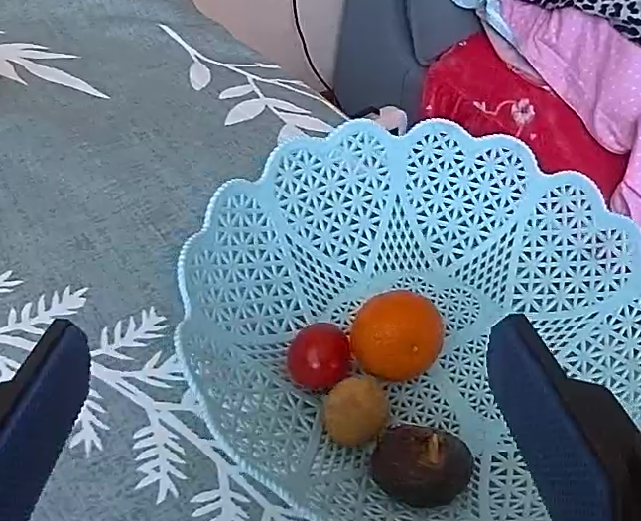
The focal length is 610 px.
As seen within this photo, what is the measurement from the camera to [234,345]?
25.1 cm

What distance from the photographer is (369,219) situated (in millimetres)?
316

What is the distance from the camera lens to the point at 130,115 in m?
0.39

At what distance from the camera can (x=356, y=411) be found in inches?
9.39

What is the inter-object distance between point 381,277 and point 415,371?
0.07 meters

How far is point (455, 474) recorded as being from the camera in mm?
219

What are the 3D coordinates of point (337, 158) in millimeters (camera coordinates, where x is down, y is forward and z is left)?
(-51, 304, -9)

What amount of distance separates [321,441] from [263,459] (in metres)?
0.05

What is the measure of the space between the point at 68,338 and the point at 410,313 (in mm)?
173

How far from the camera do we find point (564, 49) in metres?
1.20

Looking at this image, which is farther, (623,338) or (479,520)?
(623,338)

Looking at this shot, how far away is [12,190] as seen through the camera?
12.48 inches

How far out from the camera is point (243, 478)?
0.23 metres

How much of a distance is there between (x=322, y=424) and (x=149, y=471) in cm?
7.5

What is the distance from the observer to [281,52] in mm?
1537

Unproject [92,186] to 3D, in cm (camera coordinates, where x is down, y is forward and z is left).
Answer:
(-4.0, 33.3, 13.1)

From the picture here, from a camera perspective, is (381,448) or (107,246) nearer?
(381,448)

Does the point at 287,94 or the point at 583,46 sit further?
the point at 583,46

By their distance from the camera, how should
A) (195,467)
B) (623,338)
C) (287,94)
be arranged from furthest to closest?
(287,94) → (623,338) → (195,467)

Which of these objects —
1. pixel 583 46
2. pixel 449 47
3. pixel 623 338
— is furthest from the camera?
pixel 449 47

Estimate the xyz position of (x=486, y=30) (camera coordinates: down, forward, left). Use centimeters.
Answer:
(-53.9, 135.3, -40.6)

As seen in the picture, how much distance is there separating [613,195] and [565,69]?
0.984 ft

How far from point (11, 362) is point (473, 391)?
0.21 m
